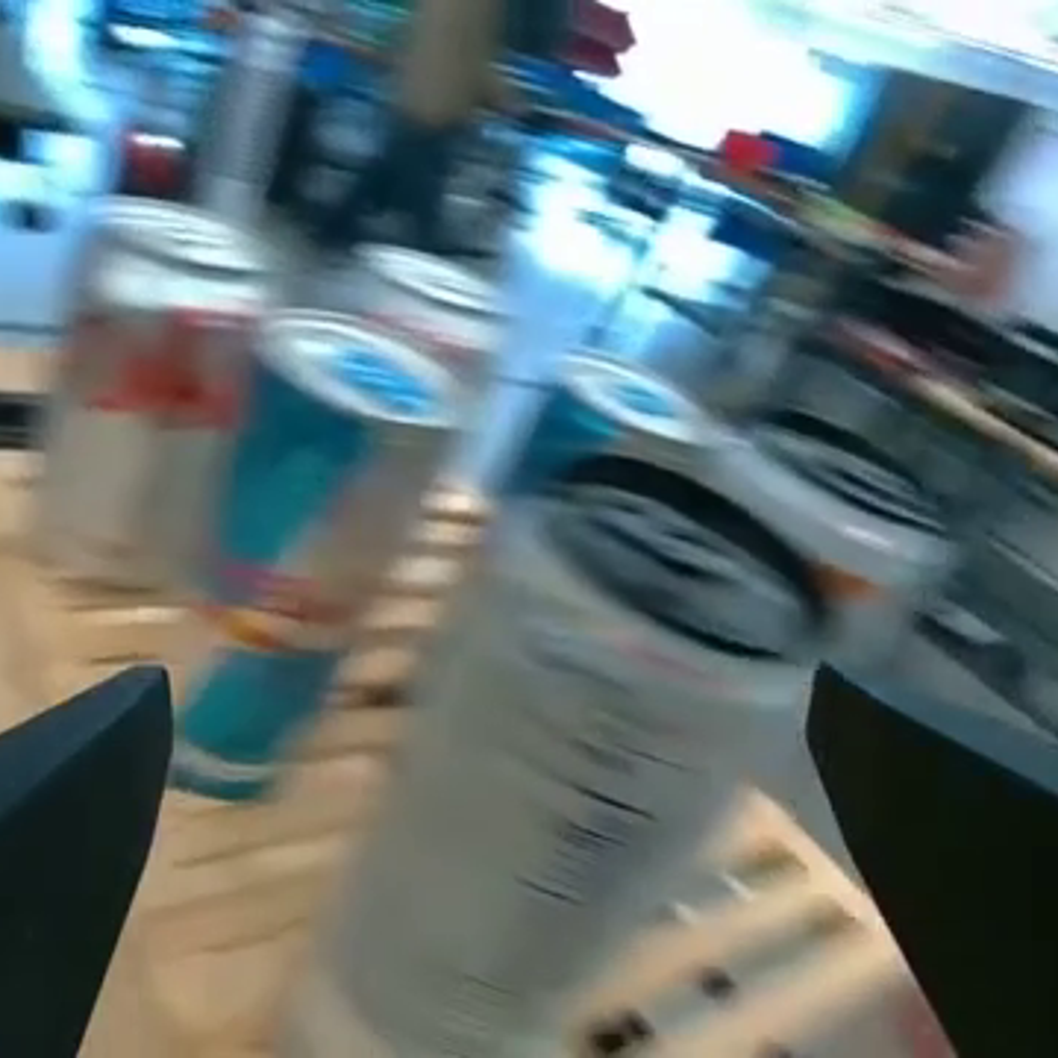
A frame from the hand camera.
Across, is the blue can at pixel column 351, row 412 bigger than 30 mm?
yep

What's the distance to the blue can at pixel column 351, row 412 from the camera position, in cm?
Its depth is about 21.1 cm.

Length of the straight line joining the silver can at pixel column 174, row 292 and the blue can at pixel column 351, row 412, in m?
Straight line: 0.100 m.

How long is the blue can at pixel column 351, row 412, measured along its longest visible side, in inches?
5.4 in.

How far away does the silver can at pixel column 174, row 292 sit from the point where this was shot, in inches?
Depth: 11.1 in.

